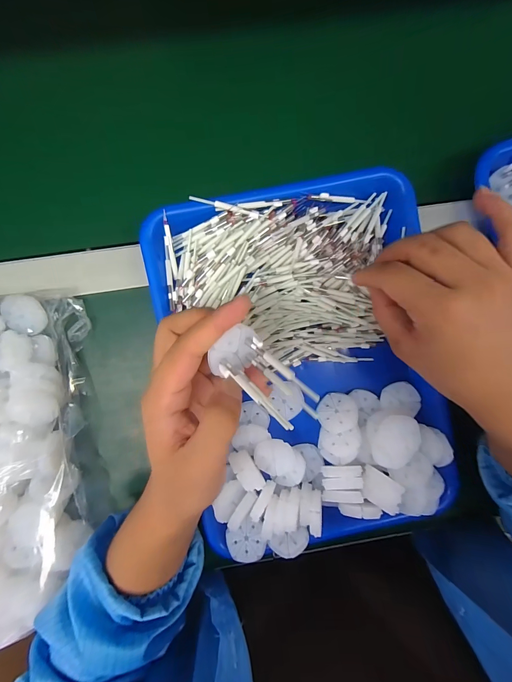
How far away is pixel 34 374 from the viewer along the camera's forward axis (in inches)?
10.03

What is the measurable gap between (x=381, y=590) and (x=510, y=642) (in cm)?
10.2

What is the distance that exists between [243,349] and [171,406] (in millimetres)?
59

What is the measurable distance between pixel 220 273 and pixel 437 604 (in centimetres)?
33.4

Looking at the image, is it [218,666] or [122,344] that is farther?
[122,344]

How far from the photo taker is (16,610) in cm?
27.5

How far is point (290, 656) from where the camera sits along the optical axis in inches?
9.54

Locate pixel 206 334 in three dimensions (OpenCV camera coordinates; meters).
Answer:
(-0.030, -0.004, 0.183)

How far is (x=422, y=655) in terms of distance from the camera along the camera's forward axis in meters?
0.228

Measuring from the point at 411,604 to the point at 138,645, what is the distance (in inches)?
8.74

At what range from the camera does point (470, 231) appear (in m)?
0.206

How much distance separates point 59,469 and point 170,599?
0.477 ft

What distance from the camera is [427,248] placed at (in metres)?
0.207

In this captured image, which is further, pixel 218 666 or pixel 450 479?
pixel 450 479

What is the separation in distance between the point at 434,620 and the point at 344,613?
72 mm

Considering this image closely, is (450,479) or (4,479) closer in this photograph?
(4,479)

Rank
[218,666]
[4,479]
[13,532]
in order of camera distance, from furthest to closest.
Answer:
[13,532] → [4,479] → [218,666]

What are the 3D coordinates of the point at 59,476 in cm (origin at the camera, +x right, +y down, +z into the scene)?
(-17.8, 12.3, 27.6)

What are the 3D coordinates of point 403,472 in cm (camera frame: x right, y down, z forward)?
(13.7, 12.3, 28.3)

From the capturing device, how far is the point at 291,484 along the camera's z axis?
0.290 m

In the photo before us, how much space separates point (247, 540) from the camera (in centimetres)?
28.6

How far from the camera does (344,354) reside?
0.299 m

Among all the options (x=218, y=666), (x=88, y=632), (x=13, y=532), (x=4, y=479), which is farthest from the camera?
(x=13, y=532)
